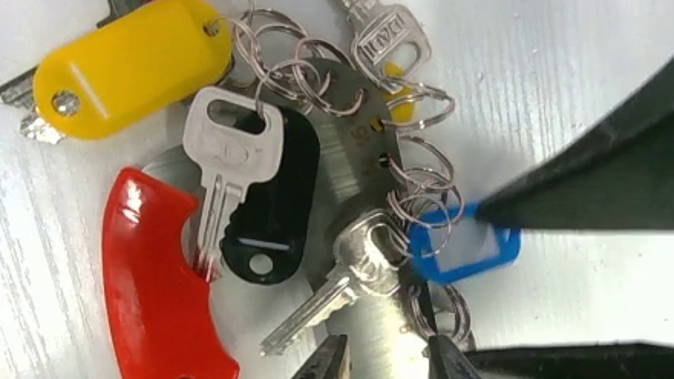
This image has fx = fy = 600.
An instruction says 'move ___ from the yellow tag @ (134, 65) to reach the black tag @ (264, 203)' in the camera's view. Which word would make it wrong, left or right?
Answer:
left
Shove the yellow tag @ (134, 65) away from the black tag @ (264, 203): does it go right or left in this picture?
Answer:
left
